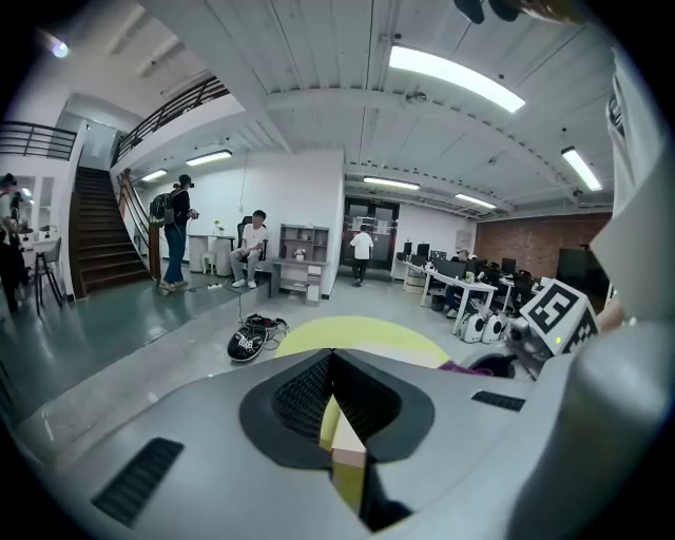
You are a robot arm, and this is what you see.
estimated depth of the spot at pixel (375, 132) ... 1.96 m
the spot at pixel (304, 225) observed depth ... 2.76 m
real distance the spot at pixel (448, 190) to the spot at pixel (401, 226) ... 1.79 m
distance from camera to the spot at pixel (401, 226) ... 4.67 m
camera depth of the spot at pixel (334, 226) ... 2.73 m
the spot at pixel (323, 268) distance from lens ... 2.81 m
